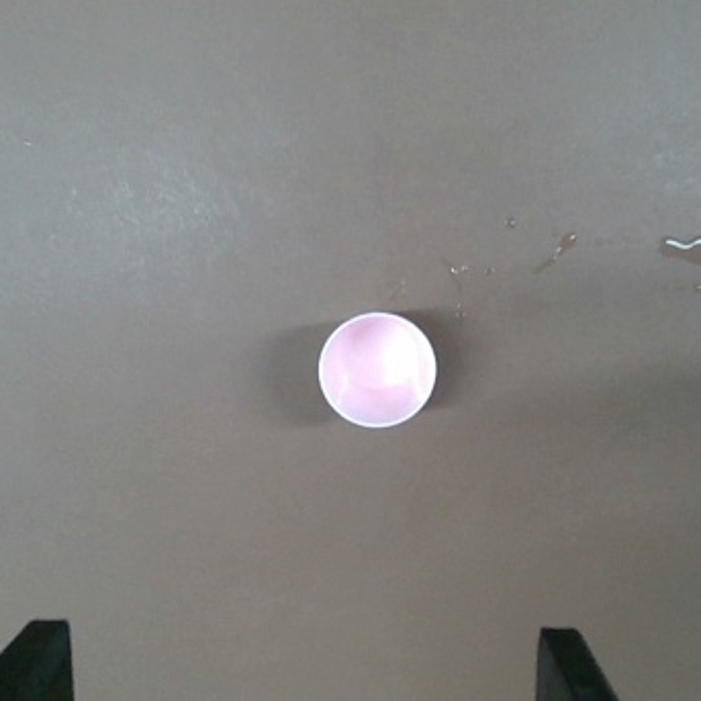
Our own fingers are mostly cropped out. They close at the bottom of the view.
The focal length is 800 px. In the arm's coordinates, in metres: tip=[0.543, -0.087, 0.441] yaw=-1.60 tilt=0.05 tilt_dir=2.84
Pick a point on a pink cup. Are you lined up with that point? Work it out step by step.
Pink cup: pixel (379, 362)
Spot straight below the gripper: (350, 377)
Error right in the image ≈ 0.022 m
Error up in the image ≈ 0.009 m
Image right, in the arm's axes = (cos(yaw), sin(yaw)) = (cos(-1.60), sin(-1.60)) = (-0.029, -1.000)
Image up, in the arm's axes = (-sin(yaw), cos(yaw)) = (1.000, -0.029)
Move = error right × image right + error up × image up = 0.022 × (-0.029, -1.000) + 0.009 × (1.000, -0.029) = (0.008, -0.022) m
Goal = tip + move = (0.543, -0.087) + (0.008, -0.022) = (0.551, -0.109) m
Distance to move = √(0.008² + (-0.022)²) = 0.023 m
Lined up (within 0.02 m)? 0.023 ≥ 0.02, so no
